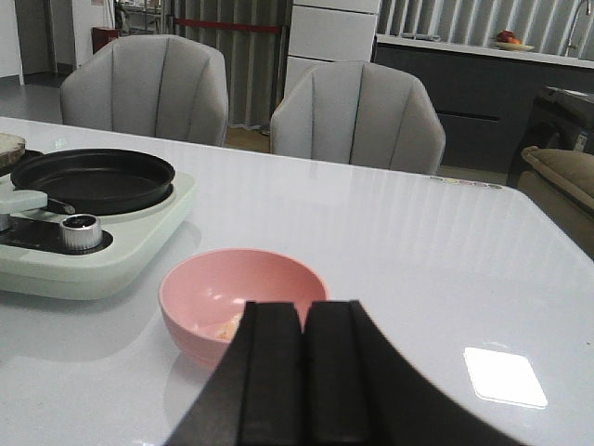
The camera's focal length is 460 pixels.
| the point at (139, 414) range from camera | 0.315 m. |
| the point at (109, 228)-to-point at (340, 133) depth gap | 0.905 m. |
| depth to the point at (222, 117) | 1.247 m. |
| depth reading for the point at (412, 424) | 0.067 m. |
| measured distance the point at (340, 133) to the point at (412, 424) | 1.302 m. |
| the point at (550, 319) depth beyond the point at (402, 401) | 0.410 m. |
| the point at (139, 414) to the point at (109, 228) dist | 0.183 m. |
